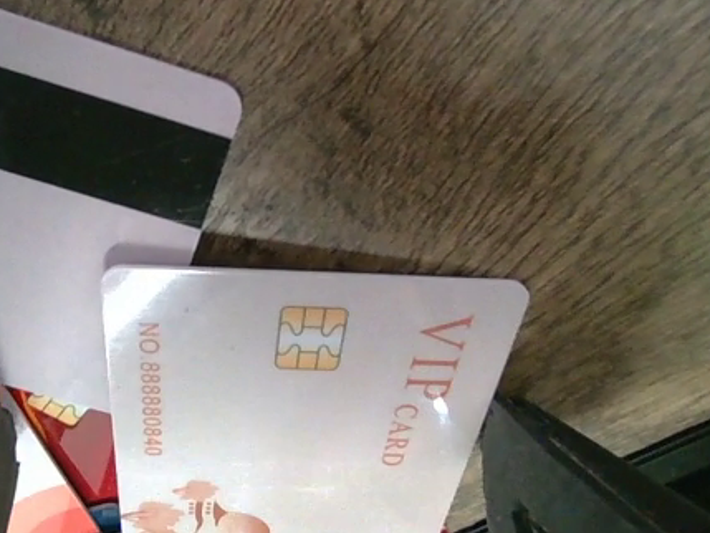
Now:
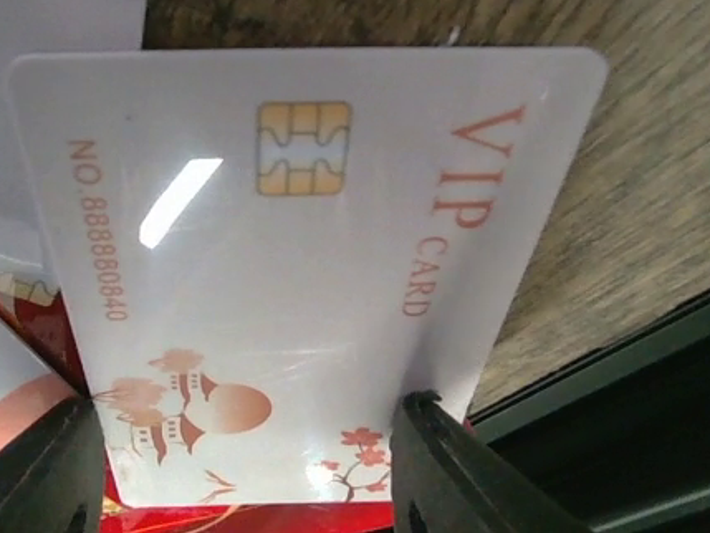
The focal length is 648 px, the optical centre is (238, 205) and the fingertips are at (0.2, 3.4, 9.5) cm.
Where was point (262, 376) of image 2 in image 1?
[264, 508]
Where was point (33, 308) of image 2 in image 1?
[61, 426]
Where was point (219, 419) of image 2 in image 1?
out of view
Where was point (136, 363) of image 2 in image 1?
[162, 490]
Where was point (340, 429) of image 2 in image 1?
out of view
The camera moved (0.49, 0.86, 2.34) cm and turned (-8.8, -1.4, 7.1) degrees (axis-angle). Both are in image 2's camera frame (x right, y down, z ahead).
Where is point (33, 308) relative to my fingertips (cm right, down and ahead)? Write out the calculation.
Same point in image 1: (61, 426)
Lens distortion: small
With the camera's turn undone = (61, 426) rotated by (8.8, 1.4, -7.1) degrees = (106, 337)
Disparity in x = 106 − 33 = 73 px
Pixels from centre = 106 − 238 = -132 px
Depth = (focal length × move right − pixels from centre × move ahead) ÷ disparity = (648 × 0.49 − (-132) × 2.34) ÷ 73 = (317.52 − (-308.88)) ÷ 73 = 626.4 ÷ 73 = 8.6 cm
Right of the camera = (x − centre x) × depth ÷ focal length = (33 − 238) × 8.6 ÷ 648 = -2.7 cm
Down from the camera = (y − centre y) × depth ÷ focal length = (308 − 205) × 8.6 ÷ 648 = 1.4 cm
Offset = (right, down, depth) − fingertips = (-2.7, 1.4, 8.6) − (0.2, 3.4, 9.5) = (-2.9, -2.0, -0.9) cm
Would the fingertips close on that exact spot? no
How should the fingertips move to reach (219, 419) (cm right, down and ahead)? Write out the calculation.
Same point in image 1: out of view, so can't triangulate
Depth by eye ≈ 9.2 cm
Right of the camera = (x − centre x) × depth ÷ focal length = (219 − 238) × 9.2 ÷ 648 = -0.3 cm
Down from the camera = (y − centre y) × depth ÷ focal length = (419 − 205) × 9.2 ÷ 648 = 3.0 cm
Offset = (right, down, depth) − fingertips = (-0.3, 3.0, 9.2) − (0.2, 3.4, 9.5) = (-0.5, -0.4, -0.3) cm
Would the fingertips close on that exact spot? yes
